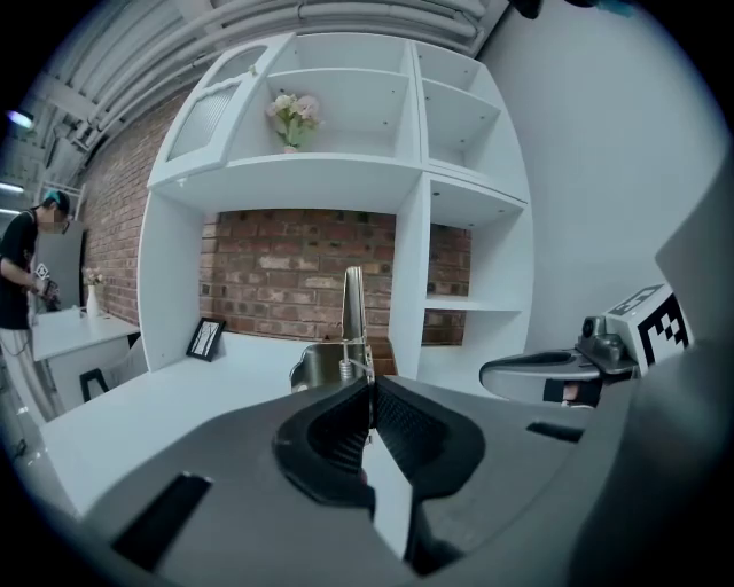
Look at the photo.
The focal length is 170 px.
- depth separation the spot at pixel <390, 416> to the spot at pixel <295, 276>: 49.7 centimeters.
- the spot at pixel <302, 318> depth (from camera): 59.5 centimeters.
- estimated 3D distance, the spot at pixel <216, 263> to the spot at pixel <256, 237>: 20.9 centimeters.
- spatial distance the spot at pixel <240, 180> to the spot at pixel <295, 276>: 34.6 centimeters.
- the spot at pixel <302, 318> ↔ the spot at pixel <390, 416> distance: 56.5 centimeters.
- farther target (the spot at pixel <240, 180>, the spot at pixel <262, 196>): The spot at pixel <262, 196>.
